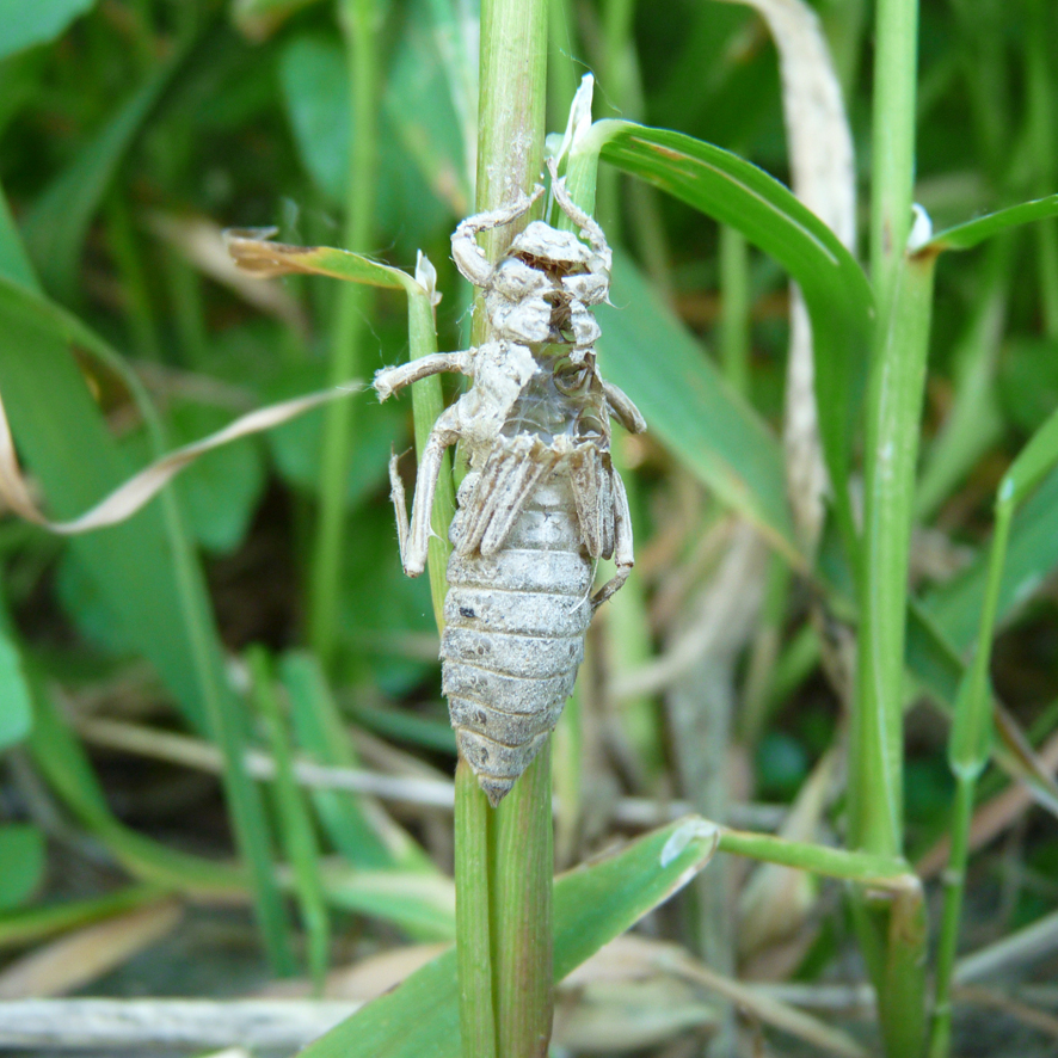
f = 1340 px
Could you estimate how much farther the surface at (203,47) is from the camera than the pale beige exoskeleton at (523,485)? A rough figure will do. 5 centimetres
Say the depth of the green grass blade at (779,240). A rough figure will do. 7 centimetres
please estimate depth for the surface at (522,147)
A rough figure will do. 6 centimetres
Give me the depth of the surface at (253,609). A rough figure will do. 14 centimetres
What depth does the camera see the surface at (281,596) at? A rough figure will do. 15 centimetres
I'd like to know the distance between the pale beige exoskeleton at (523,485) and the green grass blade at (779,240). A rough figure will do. 2 centimetres
